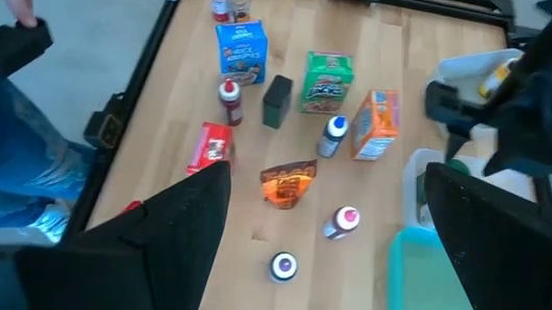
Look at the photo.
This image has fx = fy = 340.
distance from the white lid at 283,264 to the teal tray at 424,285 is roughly 0.242 meters
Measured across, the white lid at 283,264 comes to 0.032 meters.
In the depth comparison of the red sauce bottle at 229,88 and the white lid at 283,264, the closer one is the white lid.
